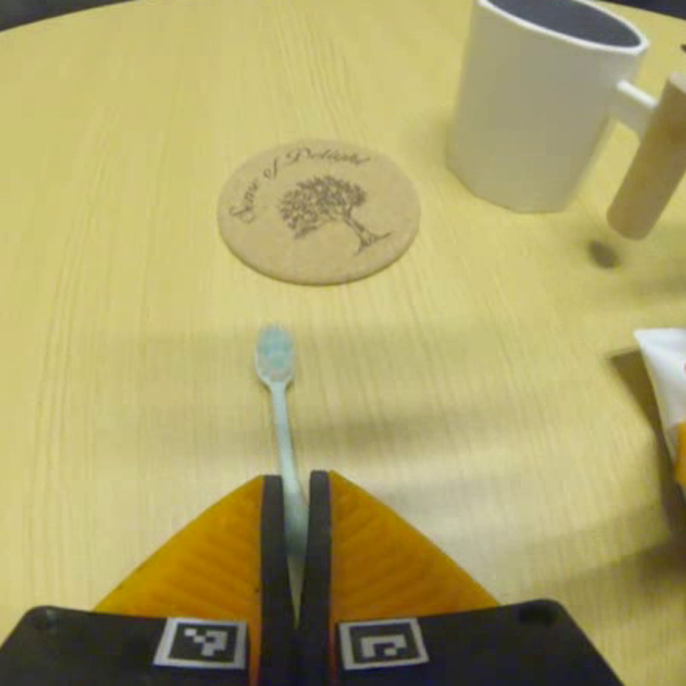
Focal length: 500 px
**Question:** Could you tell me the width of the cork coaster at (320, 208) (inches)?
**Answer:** 3.8 in

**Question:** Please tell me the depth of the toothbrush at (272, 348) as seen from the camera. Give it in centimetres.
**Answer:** 18.9 cm

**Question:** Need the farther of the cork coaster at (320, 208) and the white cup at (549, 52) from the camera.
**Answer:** The cork coaster

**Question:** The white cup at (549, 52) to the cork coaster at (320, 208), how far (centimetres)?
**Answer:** 13.3 cm

